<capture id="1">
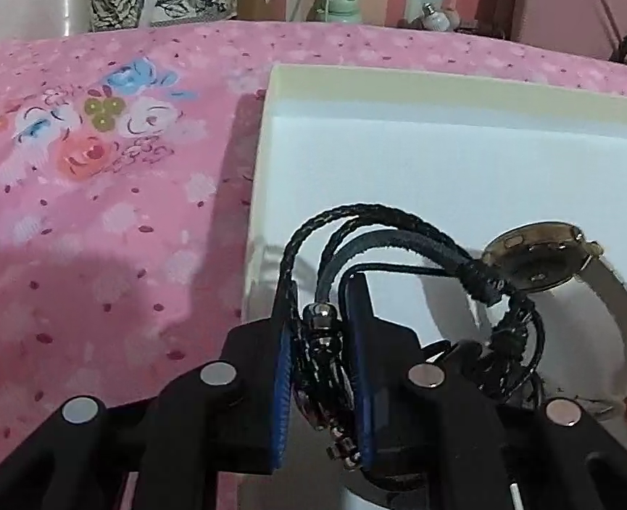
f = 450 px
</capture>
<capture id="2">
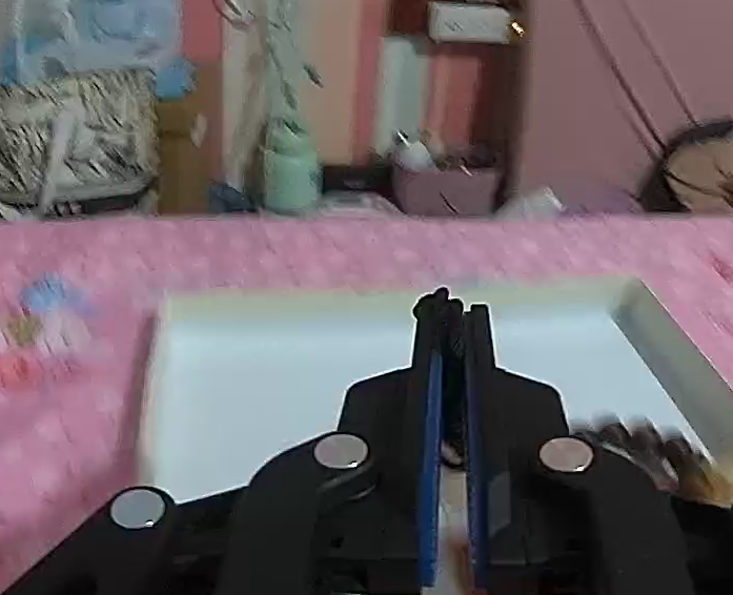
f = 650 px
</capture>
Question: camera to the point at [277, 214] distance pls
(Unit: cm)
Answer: 118.2 centimetres

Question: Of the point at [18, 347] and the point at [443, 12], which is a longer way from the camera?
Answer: the point at [443, 12]

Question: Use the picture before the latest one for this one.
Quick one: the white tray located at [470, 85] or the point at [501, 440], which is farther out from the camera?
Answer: the white tray located at [470, 85]

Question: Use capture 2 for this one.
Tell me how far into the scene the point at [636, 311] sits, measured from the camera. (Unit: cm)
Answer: 44.2 centimetres

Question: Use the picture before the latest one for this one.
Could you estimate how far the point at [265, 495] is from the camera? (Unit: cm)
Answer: 12.3 centimetres

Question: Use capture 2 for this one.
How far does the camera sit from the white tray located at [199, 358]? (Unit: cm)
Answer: 39.5 centimetres

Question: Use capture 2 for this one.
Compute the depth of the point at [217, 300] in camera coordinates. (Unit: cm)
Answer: 40.1 centimetres

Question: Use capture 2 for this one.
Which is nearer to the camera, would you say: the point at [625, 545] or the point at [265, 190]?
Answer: the point at [625, 545]

